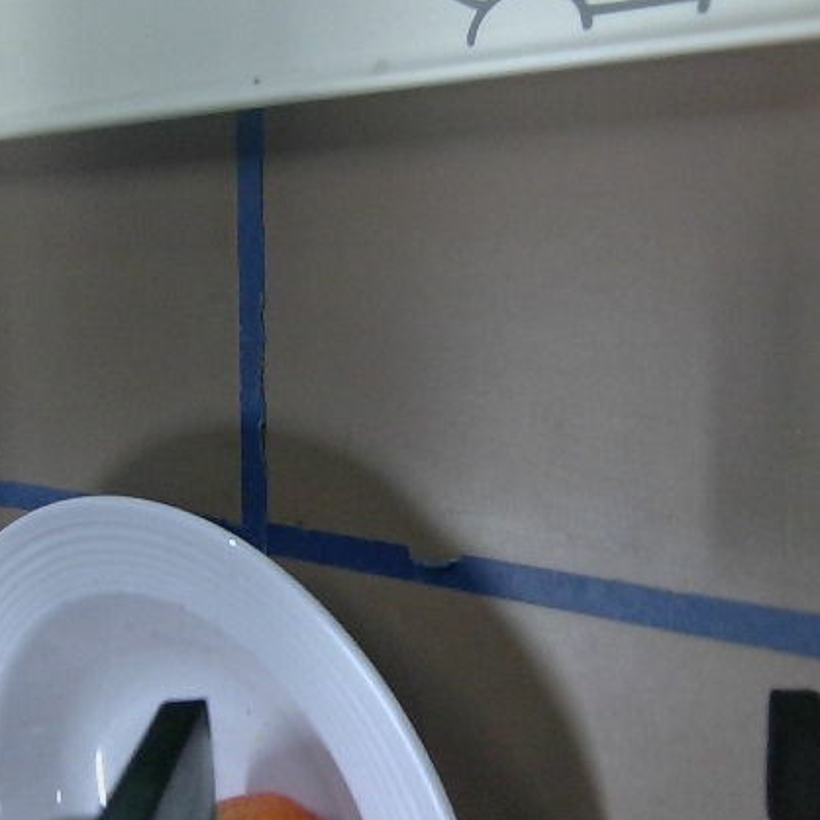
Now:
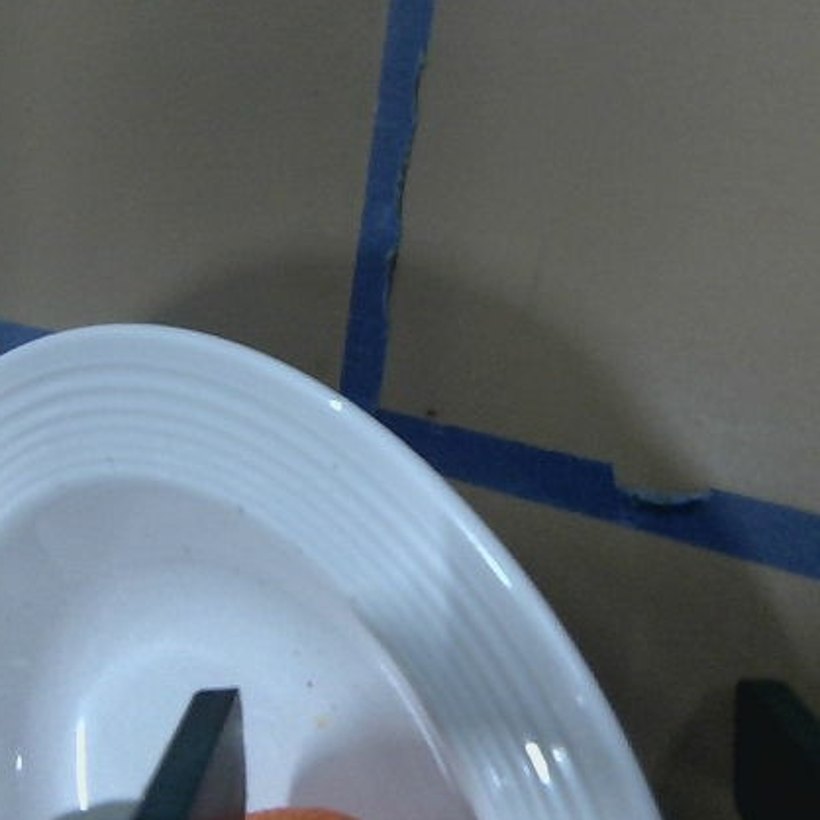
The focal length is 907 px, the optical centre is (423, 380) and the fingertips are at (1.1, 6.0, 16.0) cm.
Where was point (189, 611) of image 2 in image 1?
[163, 674]
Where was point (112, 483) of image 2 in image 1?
[99, 597]
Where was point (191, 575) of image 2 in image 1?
[161, 650]
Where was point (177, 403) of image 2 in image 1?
[134, 544]
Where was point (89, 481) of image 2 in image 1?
[84, 598]
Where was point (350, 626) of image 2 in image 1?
[265, 671]
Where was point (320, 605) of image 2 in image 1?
[245, 660]
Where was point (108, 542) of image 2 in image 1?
[102, 635]
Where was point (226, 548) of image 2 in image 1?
[180, 630]
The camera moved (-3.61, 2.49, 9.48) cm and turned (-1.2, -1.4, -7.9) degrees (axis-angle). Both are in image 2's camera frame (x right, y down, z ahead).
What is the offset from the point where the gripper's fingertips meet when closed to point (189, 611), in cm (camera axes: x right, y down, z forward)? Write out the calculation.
Match in image 1: (163, 674)
Lens distortion: small
Without the rotation = (163, 674) rotated by (1.2, 1.4, 7.9) degrees = (152, 615)
Disparity in x = 152 - 189 = -37 px
Pixels from centre = 152 - 423 = -271 px
Depth = (focal length * move right - pixels from centre * move ahead) / disparity = (907 * (-3.61) - (-271) * 9.48) / (-37) = (-3274.27 - (-2569.08)) / (-37) = -705.19 / (-37) = 19.1 cm
Right of the camera = (x - centre x) * depth / focal length = (189 - 423) * 19.1 / 907 = -4.9 cm
Down from the camera = (y - centre y) * depth / focal length = (611 - 380) * 19.1 / 907 = 4.9 cm
Offset = (right, down, depth) - fingertips = (-4.9, 4.9, 19.1) - (1.1, 6.0, 16.0) = (-6.0, -1.1, 3.1) cm
Is that point where the fingertips would close? no
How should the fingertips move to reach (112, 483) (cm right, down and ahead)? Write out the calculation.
Match in image 1: (99, 597)
Lens distortion: small
Without the rotation = (99, 597) rotated by (1.2, 1.4, 7.9) degrees = (100, 531)
Disparity in y = 531 - 483 = 48 px
Pixels from centre = 531 - 380 = 151 px
Depth = (focal length * move down - pixels from centre * move ahead) / disparity = (907 * 2.49 - 151 * 9.48) / 48 = (2258.43 - 1431.48) / 48 = 826.95 / 48 = 17.2 cm
Right of the camera = (x - centre x) * depth / focal length = (112 - 423) * 17.2 / 907 = -5.9 cm
Down from the camera = (y - centre y) * depth / focal length = (483 - 380) * 17.2 / 907 = 2.0 cm
Offset = (right, down, depth) - fingertips = (-5.9, 2.0, 17.2) - (1.1, 6.0, 16.0) = (-7.0, -4.0, 1.2) cm
Is that point where the fingertips would close? no
